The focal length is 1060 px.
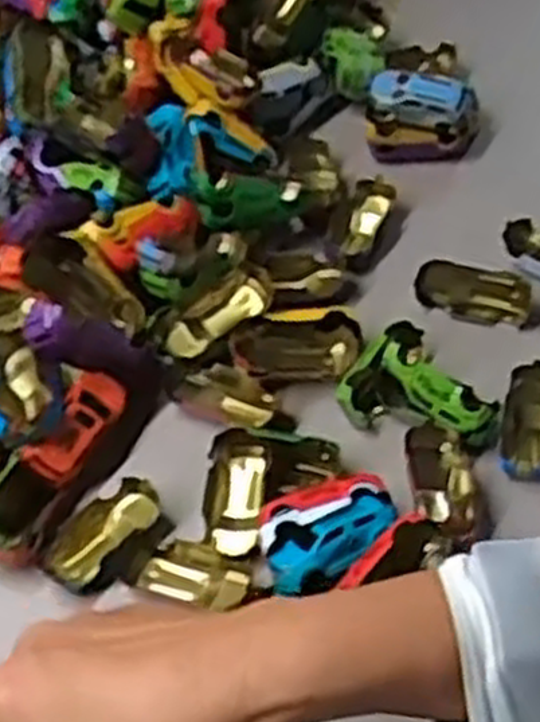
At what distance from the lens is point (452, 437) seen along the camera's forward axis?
20.26 inches

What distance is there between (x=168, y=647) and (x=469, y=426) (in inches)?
8.38

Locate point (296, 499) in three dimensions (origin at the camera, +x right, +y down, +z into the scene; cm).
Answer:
(1.2, 6.4, 48.9)

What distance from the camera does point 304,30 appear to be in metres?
0.73

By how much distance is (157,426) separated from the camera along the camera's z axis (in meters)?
0.56

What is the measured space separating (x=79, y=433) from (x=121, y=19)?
31.4 centimetres

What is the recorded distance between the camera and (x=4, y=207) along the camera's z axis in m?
0.65

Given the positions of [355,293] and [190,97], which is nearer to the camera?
[355,293]

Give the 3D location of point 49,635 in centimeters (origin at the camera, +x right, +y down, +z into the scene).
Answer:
(-7.8, 9.7, 37.8)

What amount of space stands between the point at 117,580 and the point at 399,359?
0.17 m

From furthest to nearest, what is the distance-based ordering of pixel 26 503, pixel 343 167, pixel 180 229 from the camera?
pixel 343 167 > pixel 180 229 > pixel 26 503

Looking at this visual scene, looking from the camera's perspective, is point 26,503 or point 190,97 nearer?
point 26,503

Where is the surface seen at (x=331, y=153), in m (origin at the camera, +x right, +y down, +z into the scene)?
(0.039, -0.127, 0.685)

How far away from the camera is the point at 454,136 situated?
2.190ft

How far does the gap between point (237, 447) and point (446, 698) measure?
8.19 inches

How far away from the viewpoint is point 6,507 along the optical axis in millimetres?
523

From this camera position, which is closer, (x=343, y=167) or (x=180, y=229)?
(x=180, y=229)

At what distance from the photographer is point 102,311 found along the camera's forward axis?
57.7 centimetres

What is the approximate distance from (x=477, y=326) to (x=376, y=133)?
6.29 inches

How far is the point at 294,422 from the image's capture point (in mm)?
559

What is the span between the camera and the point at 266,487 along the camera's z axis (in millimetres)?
529

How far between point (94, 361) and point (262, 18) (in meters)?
0.33

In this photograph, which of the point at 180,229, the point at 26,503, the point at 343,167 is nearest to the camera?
the point at 26,503
